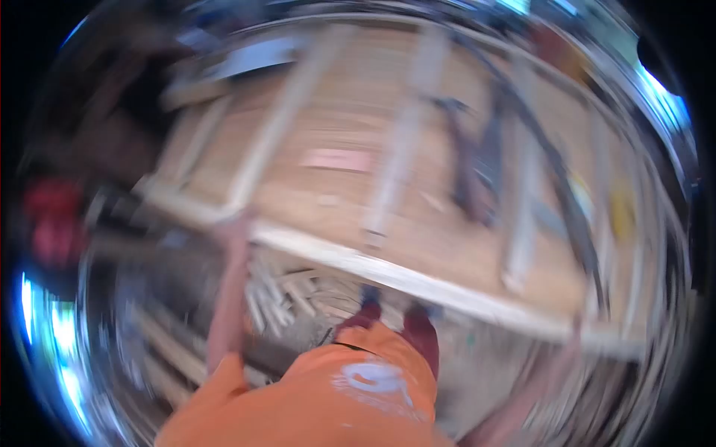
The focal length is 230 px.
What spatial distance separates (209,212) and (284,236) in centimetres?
22.5

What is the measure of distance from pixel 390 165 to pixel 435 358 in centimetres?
62.7

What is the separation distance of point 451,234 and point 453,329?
3.842ft

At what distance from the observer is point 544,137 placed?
14.28 inches

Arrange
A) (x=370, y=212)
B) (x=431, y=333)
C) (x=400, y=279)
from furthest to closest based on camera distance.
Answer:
(x=431, y=333), (x=370, y=212), (x=400, y=279)

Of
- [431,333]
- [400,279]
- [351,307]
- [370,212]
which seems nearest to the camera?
[400,279]

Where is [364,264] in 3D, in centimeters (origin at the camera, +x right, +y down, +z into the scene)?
(1.0, 4.6, 39.8)

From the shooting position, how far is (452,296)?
365 millimetres

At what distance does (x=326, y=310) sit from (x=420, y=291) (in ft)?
4.04

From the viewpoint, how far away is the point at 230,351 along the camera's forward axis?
0.32 metres

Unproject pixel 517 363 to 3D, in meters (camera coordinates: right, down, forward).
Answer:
(1.217, 0.959, 1.238)

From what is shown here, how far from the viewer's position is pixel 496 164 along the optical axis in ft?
1.37

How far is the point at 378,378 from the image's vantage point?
0.34 m

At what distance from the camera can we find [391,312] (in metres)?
1.49

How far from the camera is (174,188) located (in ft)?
1.69

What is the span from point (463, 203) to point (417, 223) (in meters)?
0.10

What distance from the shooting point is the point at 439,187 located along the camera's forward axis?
0.42 m

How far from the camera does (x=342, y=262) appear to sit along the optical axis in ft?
1.33

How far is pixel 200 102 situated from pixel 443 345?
70.93 inches

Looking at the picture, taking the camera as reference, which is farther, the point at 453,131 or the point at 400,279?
the point at 453,131

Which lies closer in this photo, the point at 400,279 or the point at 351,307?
the point at 400,279

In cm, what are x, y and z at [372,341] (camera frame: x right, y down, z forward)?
(3.2, 23.1, 47.4)

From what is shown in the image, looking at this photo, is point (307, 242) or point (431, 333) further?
point (431, 333)
